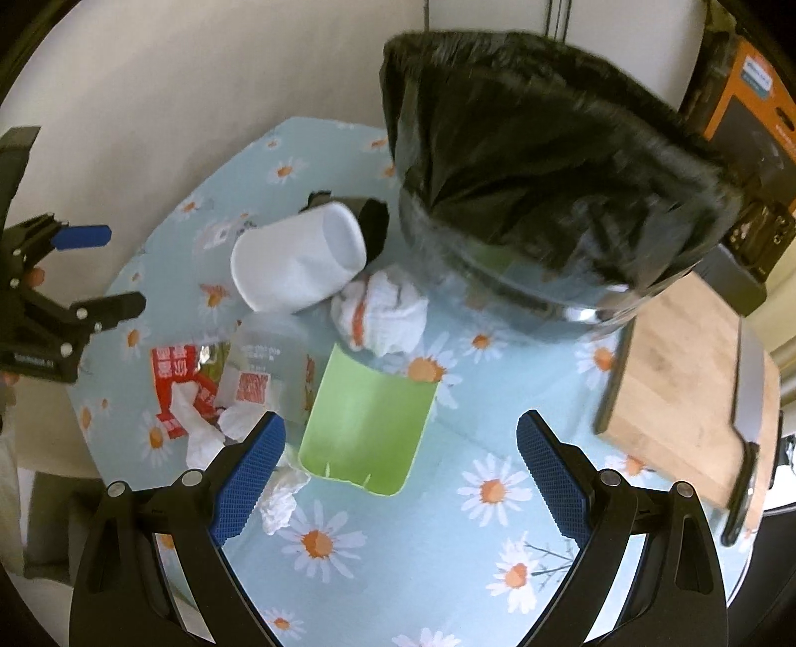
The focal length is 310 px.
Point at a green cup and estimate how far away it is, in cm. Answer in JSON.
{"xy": [368, 428], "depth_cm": 19.4}
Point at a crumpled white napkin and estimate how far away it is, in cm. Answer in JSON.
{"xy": [383, 309], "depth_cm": 20.1}
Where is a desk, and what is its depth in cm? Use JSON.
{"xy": [448, 573], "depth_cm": 16.5}
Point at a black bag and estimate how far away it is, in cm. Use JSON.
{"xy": [538, 164], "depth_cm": 8.0}
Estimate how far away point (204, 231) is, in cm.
31.9
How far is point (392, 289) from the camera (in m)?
0.209
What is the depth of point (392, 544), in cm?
17.7
